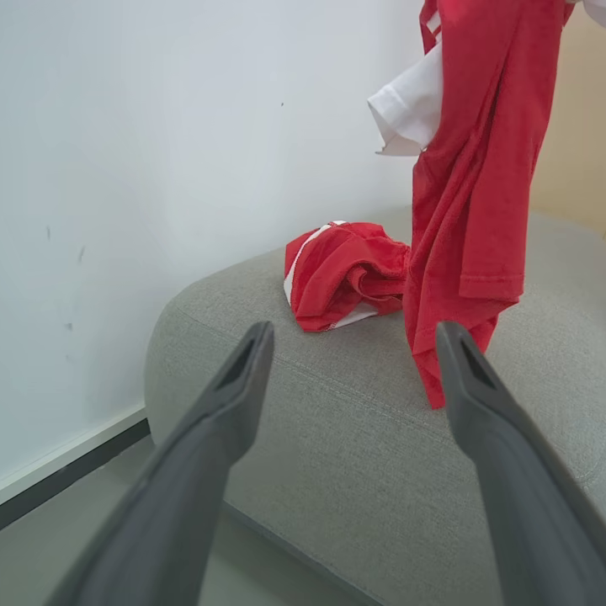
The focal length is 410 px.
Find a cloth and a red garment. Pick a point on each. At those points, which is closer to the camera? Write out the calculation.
Cloth: pixel (345, 262), depth ~ 41.3 cm
Red garment: pixel (502, 32), depth ~ 23.1 cm
Comparison: 23.1 < 41.3
Answer: red garment
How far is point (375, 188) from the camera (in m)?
1.144
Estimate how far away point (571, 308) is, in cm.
58.2
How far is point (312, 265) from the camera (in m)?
0.442
